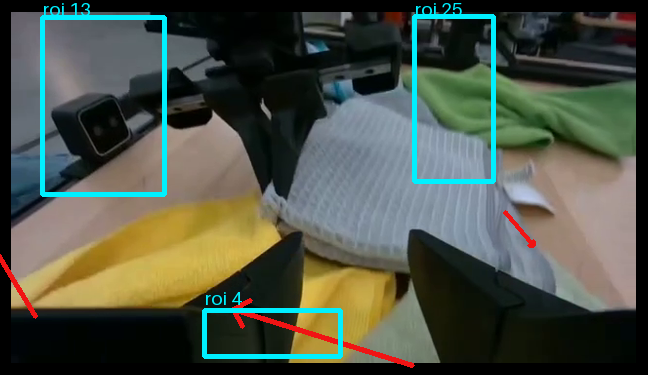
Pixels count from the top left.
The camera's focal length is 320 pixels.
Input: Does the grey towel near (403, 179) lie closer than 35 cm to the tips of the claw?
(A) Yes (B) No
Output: (A)
